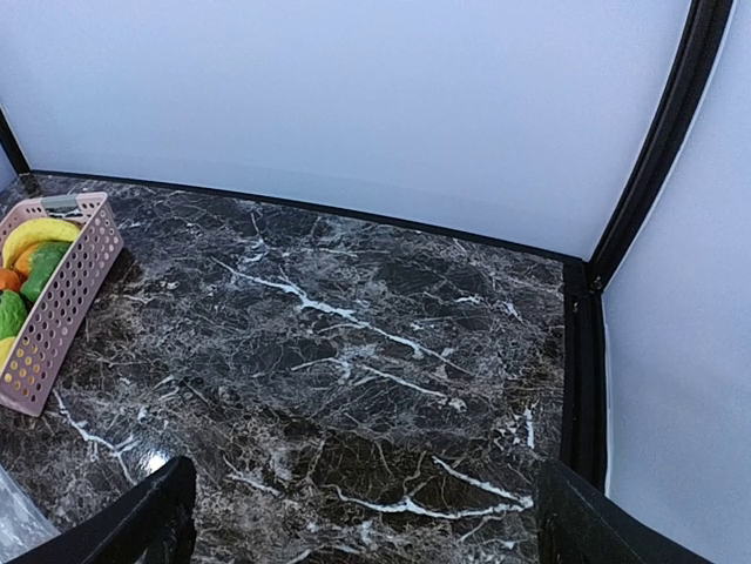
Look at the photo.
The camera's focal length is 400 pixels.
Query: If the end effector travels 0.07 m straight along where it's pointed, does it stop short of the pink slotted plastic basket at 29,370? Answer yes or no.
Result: yes
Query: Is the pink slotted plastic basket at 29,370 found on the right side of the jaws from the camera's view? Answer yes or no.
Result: no
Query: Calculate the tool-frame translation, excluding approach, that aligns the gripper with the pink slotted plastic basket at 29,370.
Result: 0.348 m left and 0.129 m down
